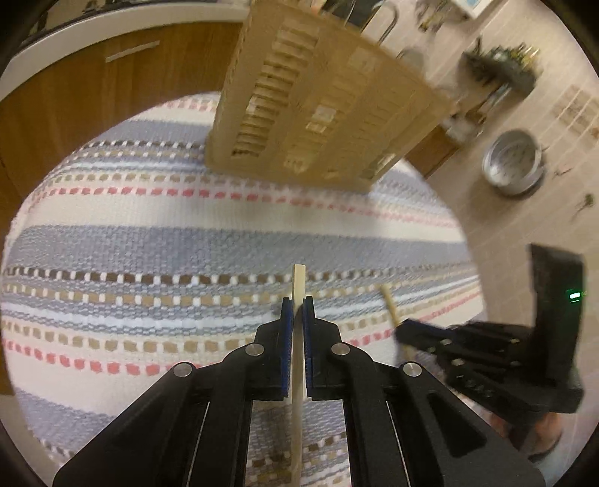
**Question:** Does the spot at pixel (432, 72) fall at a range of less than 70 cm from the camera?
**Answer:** No.

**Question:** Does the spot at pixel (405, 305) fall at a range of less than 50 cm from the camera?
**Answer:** Yes.

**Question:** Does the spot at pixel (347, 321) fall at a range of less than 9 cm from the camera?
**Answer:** No.

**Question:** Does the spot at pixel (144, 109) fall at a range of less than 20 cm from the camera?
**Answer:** No.

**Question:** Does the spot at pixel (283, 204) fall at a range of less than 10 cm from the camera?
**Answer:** No.

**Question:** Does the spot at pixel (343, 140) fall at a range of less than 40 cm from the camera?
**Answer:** Yes.

